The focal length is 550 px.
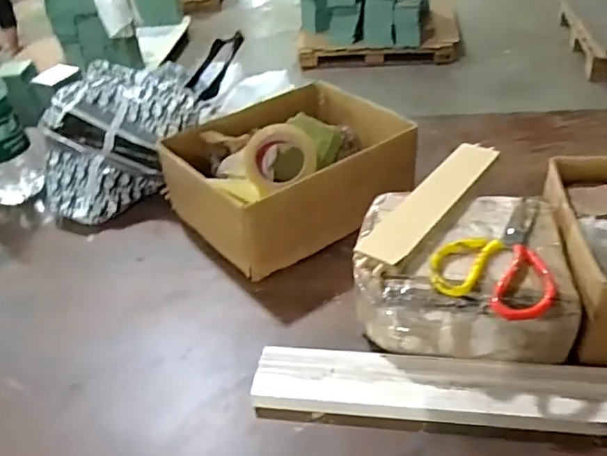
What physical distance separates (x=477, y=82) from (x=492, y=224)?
220.8 centimetres

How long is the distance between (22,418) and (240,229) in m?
0.325

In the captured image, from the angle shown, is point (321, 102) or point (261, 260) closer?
point (261, 260)

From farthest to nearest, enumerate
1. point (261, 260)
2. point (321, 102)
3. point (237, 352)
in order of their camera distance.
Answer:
point (321, 102) → point (261, 260) → point (237, 352)

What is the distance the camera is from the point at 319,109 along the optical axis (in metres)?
0.941

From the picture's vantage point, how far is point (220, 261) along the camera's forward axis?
2.545 feet

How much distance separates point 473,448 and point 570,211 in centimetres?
28.7

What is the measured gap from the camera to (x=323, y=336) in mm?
669

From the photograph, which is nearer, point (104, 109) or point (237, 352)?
point (237, 352)

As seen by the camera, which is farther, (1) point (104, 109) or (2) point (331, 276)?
(1) point (104, 109)

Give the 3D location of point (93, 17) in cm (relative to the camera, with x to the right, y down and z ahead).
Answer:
(-98.6, -98.9, 259.8)

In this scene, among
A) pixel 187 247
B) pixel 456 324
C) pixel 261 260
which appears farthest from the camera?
pixel 187 247

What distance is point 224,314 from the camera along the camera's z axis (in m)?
0.707

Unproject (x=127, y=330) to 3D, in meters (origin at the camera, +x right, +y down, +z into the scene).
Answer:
(-0.221, 0.128, 0.696)

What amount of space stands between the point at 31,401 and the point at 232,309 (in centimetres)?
25.3

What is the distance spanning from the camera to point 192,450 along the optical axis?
576 millimetres

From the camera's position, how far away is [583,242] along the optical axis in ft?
1.922

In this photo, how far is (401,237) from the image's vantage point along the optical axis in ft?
2.032

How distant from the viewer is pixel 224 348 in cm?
66.8

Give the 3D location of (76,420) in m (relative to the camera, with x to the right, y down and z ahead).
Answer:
(-0.253, 0.215, 0.617)

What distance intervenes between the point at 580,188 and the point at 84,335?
65.7 centimetres

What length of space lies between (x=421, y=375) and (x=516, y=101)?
238.2 centimetres

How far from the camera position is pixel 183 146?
81.2cm
